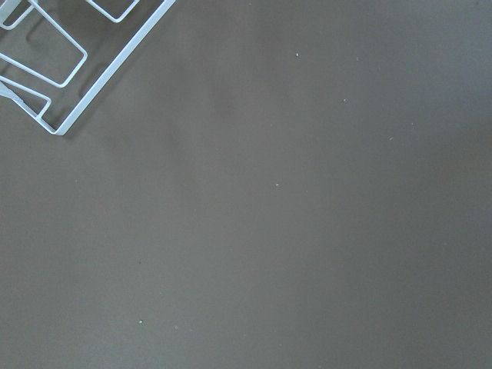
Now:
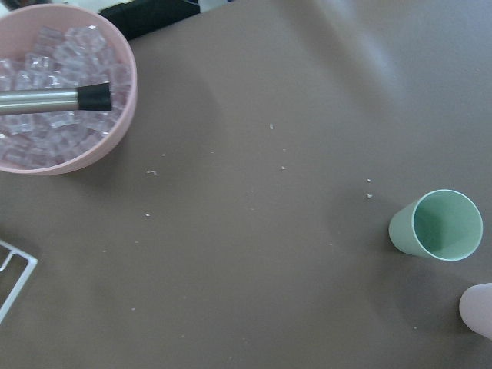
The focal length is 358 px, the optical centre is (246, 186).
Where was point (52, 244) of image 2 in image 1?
out of view
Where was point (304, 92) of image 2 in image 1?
out of view
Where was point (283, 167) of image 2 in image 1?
out of view
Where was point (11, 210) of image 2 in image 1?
out of view
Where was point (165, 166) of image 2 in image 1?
out of view
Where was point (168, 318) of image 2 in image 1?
[283, 83]
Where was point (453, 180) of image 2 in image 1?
out of view
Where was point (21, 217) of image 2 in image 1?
out of view
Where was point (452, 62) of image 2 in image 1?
out of view
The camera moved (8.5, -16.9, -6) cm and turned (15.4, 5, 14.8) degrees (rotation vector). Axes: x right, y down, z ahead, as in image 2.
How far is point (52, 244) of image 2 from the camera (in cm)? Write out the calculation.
Match in image 1: out of view, so can't triangulate
Estimated depth ~ 45.8 cm
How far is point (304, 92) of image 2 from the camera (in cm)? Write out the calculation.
Match in image 1: out of view, so can't triangulate
Estimated depth ~ 51.0 cm
